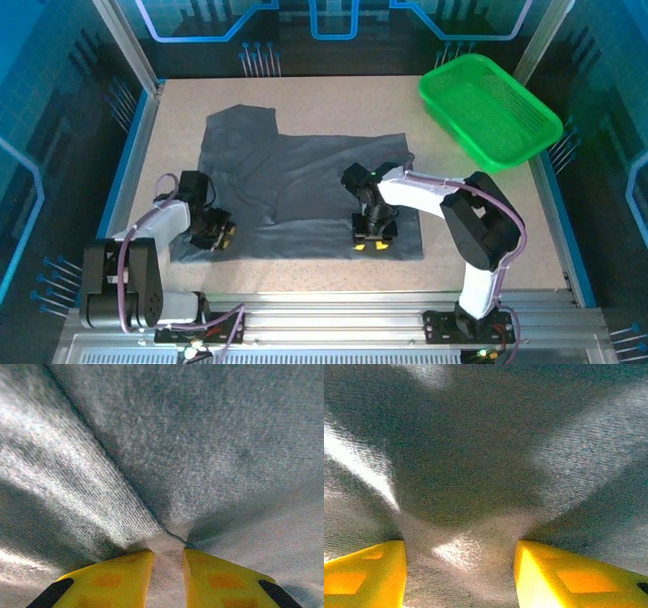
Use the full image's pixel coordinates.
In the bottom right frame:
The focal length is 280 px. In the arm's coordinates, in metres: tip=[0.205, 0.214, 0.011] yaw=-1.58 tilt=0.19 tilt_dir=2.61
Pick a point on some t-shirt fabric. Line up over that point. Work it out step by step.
T-shirt fabric: at (462, 555)
Spot straight below the gripper: (460, 548)
Gap right in the picture ≈ 0.001 m
Gap up in the picture ≈ -0.004 m
Picture right, in the arm's axes = (cos(yaw), sin(yaw)) = (cos(-1.58), sin(-1.58)) = (-0.009, -1.000)
Picture up, in the arm's axes = (-sin(yaw), cos(yaw)) = (1.000, -0.009)
Move = gap right × picture right + gap up × picture up = 0.001 × (-0.009, -1.000) + (-0.004) × (1.000, -0.009) = (-0.004, -0.001) m
New position = tip + move = (0.205, 0.214) + (-0.004, -0.001) = (0.201, 0.213) m
Distance to move = √((-0.004)² + (-0.001)²) = 0.004 m
Lined up before moving (within 0.02 m)? 0.004 < 0.02, so yes
